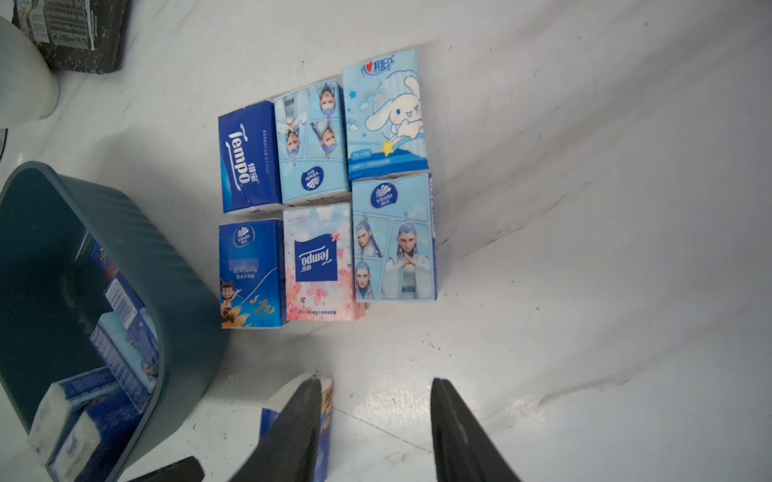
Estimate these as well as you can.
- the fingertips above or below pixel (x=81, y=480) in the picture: above
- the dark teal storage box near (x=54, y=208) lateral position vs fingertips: left 31.4 cm
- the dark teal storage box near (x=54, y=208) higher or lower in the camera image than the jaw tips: higher
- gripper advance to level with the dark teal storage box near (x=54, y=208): 18.3 cm
